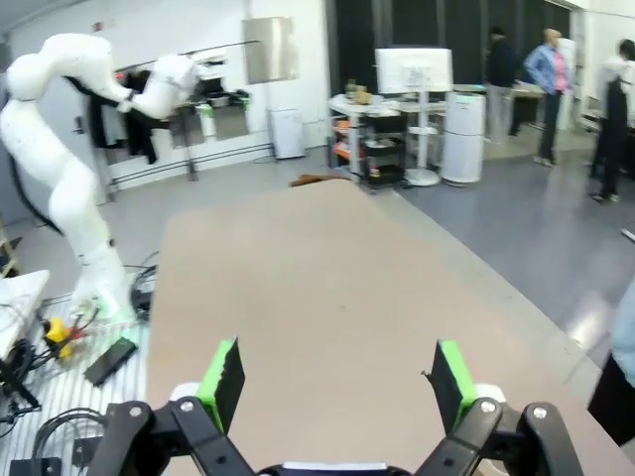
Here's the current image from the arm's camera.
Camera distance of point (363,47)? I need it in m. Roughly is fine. 4.06 m
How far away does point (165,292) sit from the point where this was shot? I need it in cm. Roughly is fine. 70 cm
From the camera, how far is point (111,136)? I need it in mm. 3349 mm
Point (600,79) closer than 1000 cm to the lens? yep
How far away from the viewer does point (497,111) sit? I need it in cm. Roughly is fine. 393 cm
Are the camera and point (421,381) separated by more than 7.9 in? yep
